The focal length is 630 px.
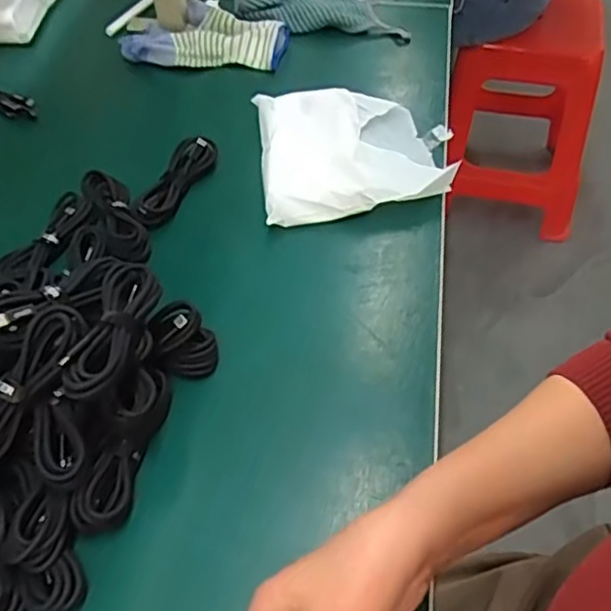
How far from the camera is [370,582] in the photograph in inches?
11.48

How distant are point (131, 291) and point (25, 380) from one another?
0.288ft

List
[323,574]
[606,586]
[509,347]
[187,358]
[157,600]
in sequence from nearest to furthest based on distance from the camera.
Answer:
[606,586] → [323,574] → [157,600] → [187,358] → [509,347]

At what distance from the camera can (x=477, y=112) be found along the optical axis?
1823 millimetres

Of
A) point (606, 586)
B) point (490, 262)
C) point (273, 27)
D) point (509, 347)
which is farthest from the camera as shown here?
point (490, 262)

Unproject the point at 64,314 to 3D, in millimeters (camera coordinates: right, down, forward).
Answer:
(-146, 6, 396)

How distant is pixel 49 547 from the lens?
37.5 cm

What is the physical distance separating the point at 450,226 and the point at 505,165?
0.579m

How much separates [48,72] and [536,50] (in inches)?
41.66

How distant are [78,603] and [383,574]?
0.628 ft

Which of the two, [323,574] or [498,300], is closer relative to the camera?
[323,574]

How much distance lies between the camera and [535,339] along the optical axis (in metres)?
1.470

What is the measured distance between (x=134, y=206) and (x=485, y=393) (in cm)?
107.8

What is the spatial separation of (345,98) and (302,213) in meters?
0.160

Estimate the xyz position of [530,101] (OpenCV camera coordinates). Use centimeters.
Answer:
(66.1, -60.0, 184.5)

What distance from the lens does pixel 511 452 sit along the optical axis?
0.342 metres

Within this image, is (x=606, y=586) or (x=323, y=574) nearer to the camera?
(x=606, y=586)

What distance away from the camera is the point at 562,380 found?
0.381 m

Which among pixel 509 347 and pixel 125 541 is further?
pixel 509 347

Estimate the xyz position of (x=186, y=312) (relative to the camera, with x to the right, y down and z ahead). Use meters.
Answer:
(-0.086, 0.005, 0.465)

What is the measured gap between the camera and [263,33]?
2.428 ft

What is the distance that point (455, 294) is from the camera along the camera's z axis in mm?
1481

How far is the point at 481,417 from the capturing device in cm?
142.5
